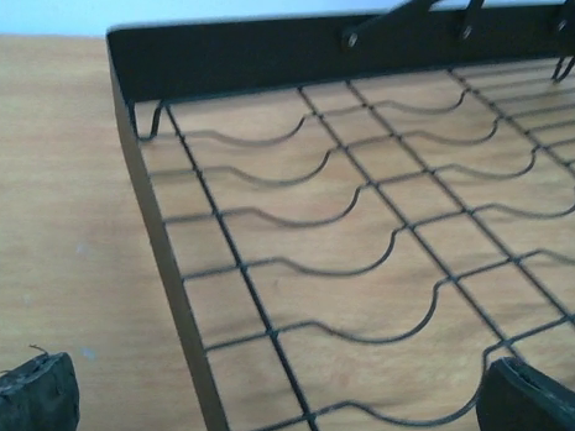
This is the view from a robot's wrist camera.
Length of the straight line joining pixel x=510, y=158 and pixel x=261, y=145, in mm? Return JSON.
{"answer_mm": 170}
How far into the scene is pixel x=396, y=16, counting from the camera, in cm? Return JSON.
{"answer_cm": 32.3}
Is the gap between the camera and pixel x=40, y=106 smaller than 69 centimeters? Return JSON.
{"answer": true}
